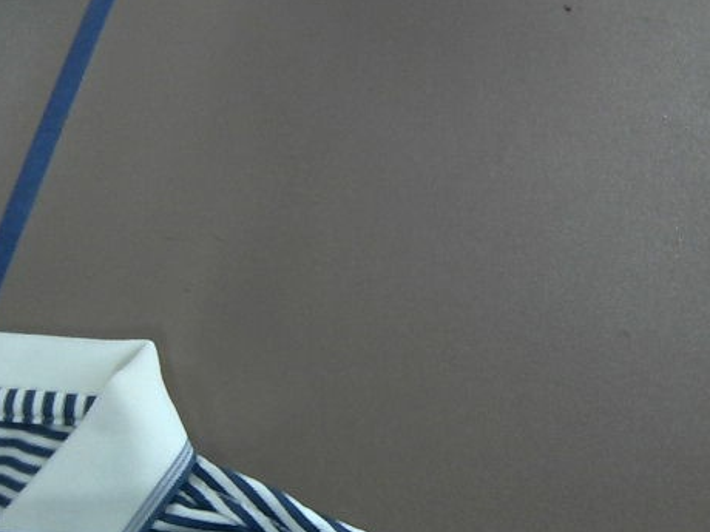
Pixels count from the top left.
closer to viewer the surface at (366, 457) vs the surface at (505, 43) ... the surface at (366, 457)
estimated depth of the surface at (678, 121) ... 25.1 cm
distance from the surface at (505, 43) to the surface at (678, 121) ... 7.0 cm
